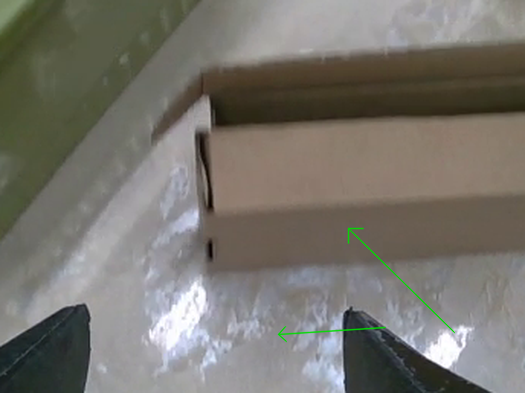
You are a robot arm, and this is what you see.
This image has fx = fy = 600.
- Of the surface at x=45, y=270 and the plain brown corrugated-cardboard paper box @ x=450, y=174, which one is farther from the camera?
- The surface at x=45, y=270.
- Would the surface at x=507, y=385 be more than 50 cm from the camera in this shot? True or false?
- False.
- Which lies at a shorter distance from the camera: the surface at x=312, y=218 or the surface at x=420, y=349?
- The surface at x=312, y=218.
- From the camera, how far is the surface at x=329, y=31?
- 37.6 cm.
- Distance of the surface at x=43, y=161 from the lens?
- 28.6 cm.
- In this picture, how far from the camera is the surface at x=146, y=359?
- 30.8 cm.
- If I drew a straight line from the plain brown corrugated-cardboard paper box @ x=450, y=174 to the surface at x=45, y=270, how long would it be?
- 21.9 cm.
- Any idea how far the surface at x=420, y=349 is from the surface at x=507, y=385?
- 5.1 cm.
